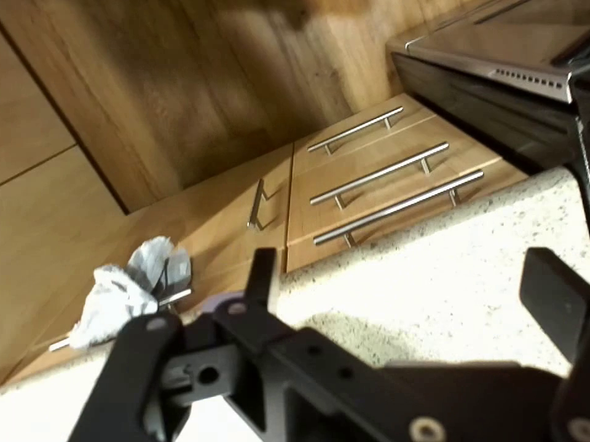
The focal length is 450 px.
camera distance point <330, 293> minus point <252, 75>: -75.0cm
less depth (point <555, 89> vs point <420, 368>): point <420, 368>
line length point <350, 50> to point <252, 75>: 26.5cm
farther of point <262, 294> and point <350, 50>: point <350, 50>
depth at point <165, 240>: 64.7cm
